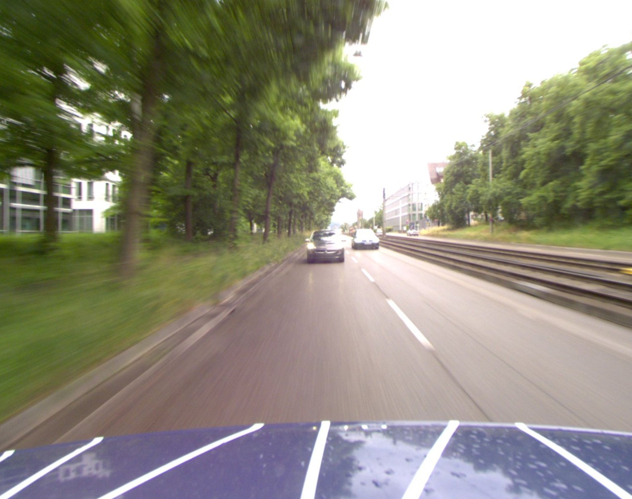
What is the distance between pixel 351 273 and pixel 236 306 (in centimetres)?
604

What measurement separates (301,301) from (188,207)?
21.8 m

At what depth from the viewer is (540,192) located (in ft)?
109

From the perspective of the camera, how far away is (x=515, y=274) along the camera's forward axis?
1274 centimetres

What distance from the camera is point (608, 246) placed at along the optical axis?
23986 mm

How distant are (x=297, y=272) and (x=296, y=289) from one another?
4.14 m

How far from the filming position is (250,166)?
655 inches

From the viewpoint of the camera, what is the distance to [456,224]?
64120 millimetres

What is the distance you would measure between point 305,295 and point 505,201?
36.2 m

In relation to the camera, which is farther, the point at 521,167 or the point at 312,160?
the point at 521,167

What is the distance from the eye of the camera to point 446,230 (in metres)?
64.4

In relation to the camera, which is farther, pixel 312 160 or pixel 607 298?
pixel 312 160

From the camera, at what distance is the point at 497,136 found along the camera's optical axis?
47360mm

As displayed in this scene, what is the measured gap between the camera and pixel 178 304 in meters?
6.82

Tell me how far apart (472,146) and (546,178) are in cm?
2800

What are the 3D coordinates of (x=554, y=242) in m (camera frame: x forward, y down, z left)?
(29.96, -0.57, -19.27)

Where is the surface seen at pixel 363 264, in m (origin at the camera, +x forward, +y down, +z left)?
(16.86, 0.64, -2.16)

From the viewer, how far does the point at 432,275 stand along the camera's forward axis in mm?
12566

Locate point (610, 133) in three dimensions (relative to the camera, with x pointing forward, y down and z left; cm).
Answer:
(2735, -871, -2209)

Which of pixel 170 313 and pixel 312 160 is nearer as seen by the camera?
pixel 170 313

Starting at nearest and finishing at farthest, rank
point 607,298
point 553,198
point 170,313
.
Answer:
point 170,313, point 607,298, point 553,198

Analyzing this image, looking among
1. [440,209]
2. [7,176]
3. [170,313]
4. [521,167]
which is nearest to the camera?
[170,313]

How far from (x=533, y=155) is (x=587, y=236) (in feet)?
34.8
